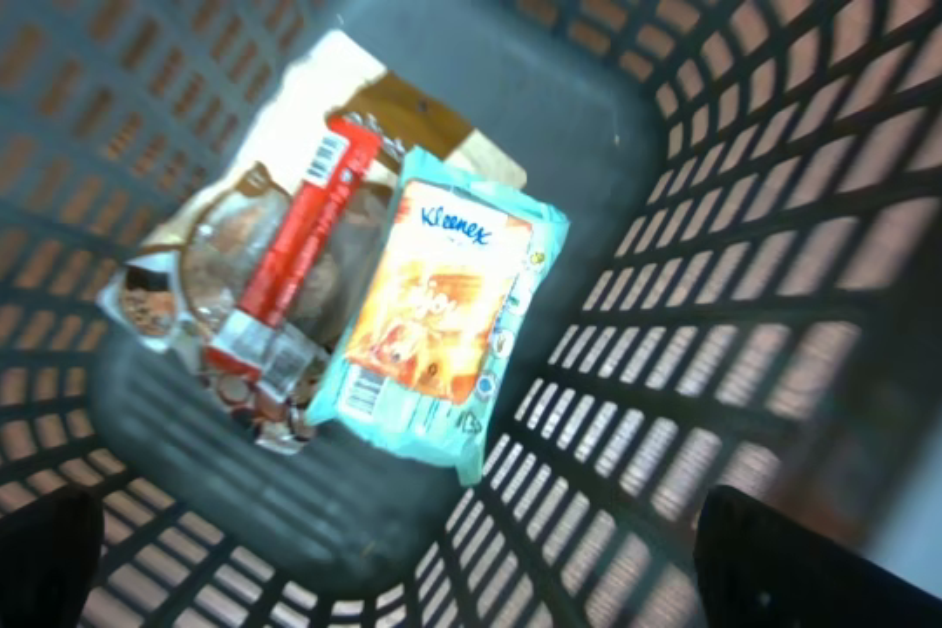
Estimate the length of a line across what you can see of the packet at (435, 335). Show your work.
True size ≈ 12.1 cm
Opposite edges: (391, 450), (494, 183)
Size in pixels = √((494 − 391)² + (450 − 183)²) = 286 px
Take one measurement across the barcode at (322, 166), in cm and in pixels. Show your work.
True size ≈ 3.2 cm
Opposite edges: (314, 183), (338, 135)
Size in pixels = √((338 − 314)² + (183 − 135)²) = 54 px
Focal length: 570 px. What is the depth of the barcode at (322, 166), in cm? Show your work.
Depth = focal length × true size / size in pixels = 570 × 3.2 / 54 = 33.8 cm
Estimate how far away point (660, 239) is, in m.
0.281
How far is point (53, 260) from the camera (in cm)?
26.9
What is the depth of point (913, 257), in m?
0.133
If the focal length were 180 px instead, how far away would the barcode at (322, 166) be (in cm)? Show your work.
Depth = focal length × true size / size in pixels = 180 × 3.2 / 54 = 10.7 cm
